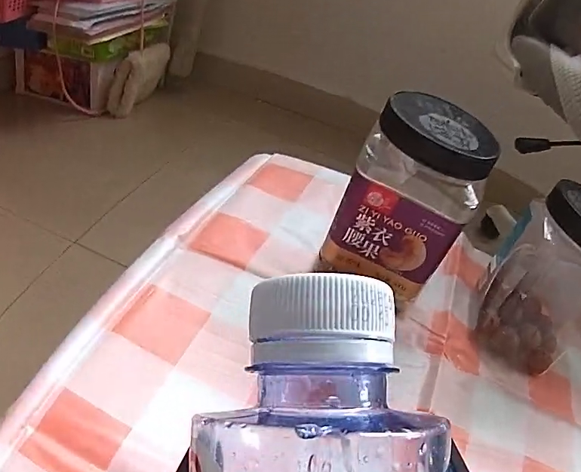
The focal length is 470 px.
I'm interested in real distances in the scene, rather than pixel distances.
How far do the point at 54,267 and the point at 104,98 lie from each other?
1.831ft

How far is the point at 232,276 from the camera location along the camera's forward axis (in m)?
0.389

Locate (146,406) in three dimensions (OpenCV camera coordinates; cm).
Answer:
(-9.7, 10.8, 28.0)

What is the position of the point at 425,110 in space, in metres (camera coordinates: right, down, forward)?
(0.099, -0.098, 0.336)

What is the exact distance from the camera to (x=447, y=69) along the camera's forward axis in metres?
1.102

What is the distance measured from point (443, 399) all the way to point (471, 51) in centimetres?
99.3

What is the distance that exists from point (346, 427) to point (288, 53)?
4.133ft

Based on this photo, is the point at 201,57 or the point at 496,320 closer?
the point at 496,320

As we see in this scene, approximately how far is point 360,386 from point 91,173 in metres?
0.934

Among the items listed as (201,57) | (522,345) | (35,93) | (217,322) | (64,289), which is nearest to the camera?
(217,322)

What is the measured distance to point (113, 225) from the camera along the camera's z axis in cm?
79.7

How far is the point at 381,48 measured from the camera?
1129 mm

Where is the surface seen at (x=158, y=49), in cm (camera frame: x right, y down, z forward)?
(-33.7, -49.2, 110.3)

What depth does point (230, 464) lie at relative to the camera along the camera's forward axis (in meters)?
0.073

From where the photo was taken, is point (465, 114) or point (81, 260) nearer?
point (465, 114)

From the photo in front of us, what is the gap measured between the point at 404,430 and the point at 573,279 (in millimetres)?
317

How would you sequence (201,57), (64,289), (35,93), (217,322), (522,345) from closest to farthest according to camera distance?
(217,322) < (522,345) < (64,289) < (35,93) < (201,57)

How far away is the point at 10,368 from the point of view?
0.537 meters

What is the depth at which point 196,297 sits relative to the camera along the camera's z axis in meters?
0.362

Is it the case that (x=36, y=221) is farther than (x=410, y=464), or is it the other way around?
(x=36, y=221)

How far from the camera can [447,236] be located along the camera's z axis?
335 millimetres

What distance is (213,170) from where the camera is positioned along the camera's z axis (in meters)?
0.995

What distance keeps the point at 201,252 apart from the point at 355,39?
0.940m
